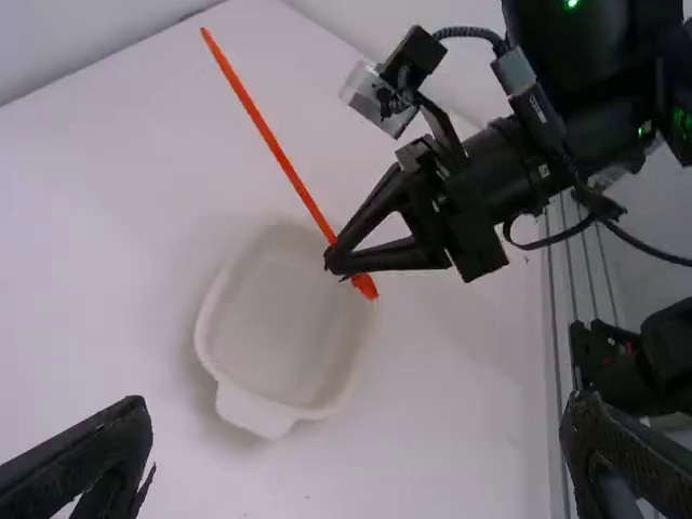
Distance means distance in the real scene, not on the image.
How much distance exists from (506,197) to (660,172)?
0.751 metres

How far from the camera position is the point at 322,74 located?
28.39 inches

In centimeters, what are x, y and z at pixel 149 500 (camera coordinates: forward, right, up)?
(28.2, -13.9, -16.0)

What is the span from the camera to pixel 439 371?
0.458 meters

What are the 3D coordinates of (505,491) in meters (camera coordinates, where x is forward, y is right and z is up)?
(0.409, 0.147, -0.223)

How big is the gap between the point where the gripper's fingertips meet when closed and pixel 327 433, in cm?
29.2

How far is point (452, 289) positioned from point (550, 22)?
0.375 m

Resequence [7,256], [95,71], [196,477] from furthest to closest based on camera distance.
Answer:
[95,71]
[7,256]
[196,477]

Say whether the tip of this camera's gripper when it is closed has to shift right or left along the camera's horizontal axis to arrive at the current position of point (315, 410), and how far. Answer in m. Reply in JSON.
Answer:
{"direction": "left", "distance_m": 0.032}

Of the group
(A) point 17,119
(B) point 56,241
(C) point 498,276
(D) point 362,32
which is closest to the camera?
(B) point 56,241

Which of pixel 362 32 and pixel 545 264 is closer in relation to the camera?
pixel 545 264

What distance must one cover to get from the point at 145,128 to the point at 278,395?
0.335 m

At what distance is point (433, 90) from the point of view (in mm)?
857

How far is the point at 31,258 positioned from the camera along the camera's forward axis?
0.338 meters

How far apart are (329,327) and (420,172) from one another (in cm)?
22.3

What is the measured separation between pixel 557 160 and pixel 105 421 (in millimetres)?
244

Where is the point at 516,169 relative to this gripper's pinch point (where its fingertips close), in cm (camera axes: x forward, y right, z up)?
(14.8, 9.2, 8.9)

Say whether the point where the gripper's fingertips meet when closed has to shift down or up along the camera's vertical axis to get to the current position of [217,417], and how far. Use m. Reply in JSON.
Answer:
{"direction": "down", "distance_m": 0.087}

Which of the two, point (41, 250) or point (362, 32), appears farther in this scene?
point (362, 32)

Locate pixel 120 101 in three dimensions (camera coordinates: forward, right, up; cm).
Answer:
(48.0, -27.0, 18.7)

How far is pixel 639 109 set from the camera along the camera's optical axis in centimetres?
23.1

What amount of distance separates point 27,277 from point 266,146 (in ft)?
1.004

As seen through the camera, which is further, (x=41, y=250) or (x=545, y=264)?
(x=545, y=264)

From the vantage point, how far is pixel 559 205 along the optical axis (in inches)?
30.49

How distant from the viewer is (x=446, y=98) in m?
0.861

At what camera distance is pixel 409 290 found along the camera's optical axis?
0.509 m

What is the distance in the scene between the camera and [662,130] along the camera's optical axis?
236mm
